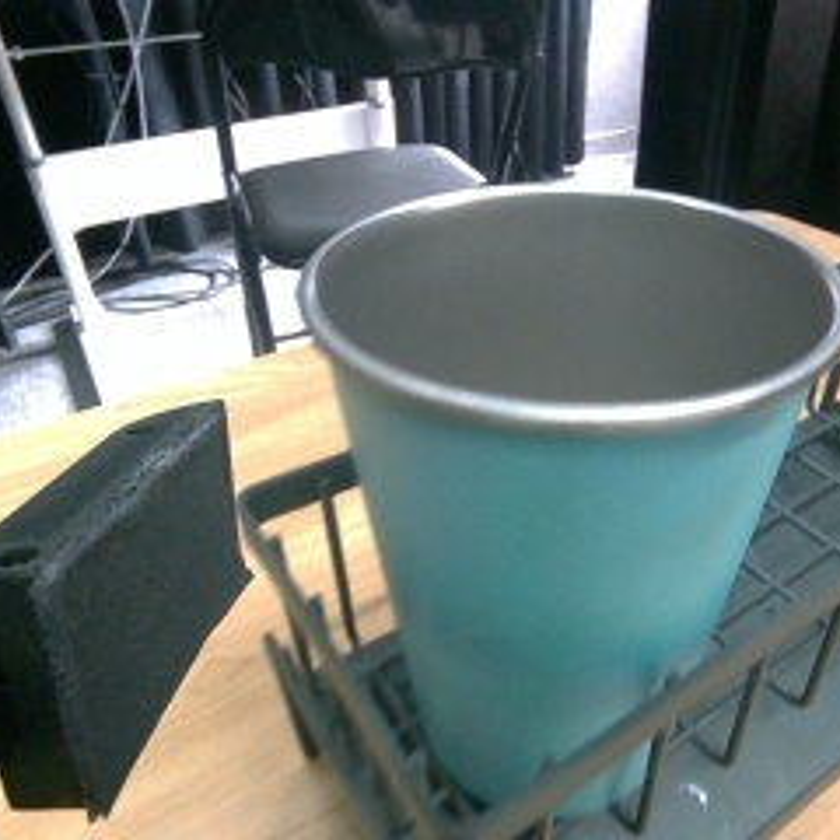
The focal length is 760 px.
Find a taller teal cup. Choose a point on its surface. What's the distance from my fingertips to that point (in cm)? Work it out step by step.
Where the fingertips would meet: pixel (551, 471), depth ≈ 11.4 cm
Taller teal cup: pixel (582, 341), depth ≈ 16.8 cm
Forward = object depth − fingertip depth = 16.8 − 11.4 = 5.4 cm
Right of the fingertips ≈ 1.2 cm
Down from the fingertips ≈ -2.5 cm
Total distance = √(forward² + right² + down²) = √(5.4² + 1.2² + (-2.5)²) = 6.1 cm
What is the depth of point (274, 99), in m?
1.918
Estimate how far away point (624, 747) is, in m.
0.120
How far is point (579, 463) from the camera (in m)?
0.106
